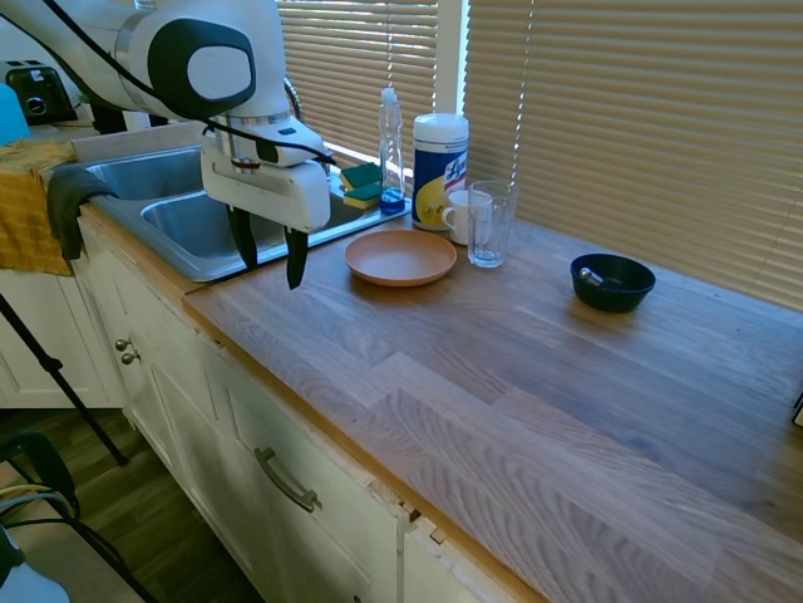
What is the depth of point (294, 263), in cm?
63.0
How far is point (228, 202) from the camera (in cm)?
65.3
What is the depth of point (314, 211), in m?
0.563
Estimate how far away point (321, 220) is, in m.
0.577
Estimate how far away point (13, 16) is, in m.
0.421
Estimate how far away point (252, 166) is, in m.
0.571
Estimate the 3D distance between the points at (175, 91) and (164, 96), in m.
0.011
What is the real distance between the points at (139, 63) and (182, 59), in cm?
3.9
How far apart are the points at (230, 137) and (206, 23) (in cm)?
12.4
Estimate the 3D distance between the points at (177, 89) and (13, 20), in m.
0.151
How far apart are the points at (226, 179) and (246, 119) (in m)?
0.113
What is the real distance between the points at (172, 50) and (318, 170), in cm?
18.2
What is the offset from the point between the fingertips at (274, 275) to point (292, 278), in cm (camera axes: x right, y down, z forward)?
3.5, 0.5, -4.0
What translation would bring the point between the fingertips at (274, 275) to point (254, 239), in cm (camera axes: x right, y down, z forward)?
-2.8, -5.1, 0.2
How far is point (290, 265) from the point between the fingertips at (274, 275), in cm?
6.2
